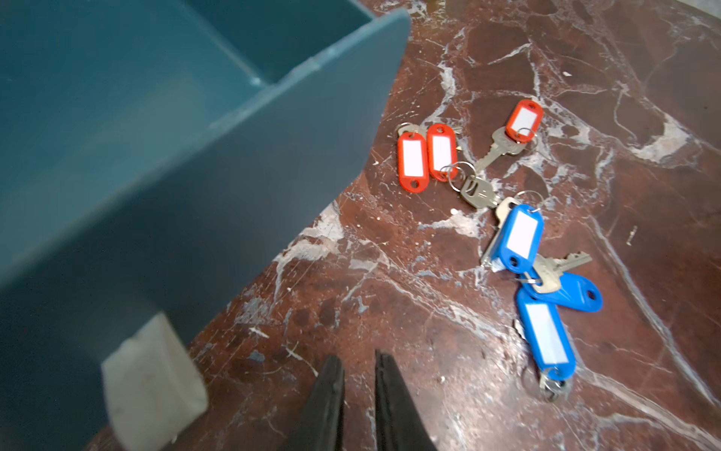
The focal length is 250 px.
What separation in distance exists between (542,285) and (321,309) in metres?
0.137

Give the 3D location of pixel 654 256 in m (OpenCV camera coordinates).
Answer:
(0.203, 0.021, 0.172)

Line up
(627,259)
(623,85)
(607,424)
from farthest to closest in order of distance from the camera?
(623,85) → (627,259) → (607,424)

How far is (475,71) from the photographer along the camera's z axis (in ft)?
0.768

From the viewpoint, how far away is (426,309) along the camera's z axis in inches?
6.09

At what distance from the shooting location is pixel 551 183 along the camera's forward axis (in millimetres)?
192

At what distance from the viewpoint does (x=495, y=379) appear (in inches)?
5.59

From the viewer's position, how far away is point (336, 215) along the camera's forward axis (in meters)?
0.176

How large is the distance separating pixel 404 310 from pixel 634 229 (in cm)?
17.7

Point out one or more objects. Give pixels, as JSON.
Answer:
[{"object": "teal drawer", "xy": [116, 117]}]

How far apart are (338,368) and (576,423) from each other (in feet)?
0.469

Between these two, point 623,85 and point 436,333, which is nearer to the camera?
point 436,333

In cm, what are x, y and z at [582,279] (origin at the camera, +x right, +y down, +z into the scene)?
(14.4, 3.3, 16.2)

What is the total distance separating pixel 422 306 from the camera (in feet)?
0.509

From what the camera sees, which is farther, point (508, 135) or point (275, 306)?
point (508, 135)

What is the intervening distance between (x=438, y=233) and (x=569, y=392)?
0.355ft

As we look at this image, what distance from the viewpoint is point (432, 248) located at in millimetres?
169

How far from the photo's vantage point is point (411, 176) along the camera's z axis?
0.612 feet
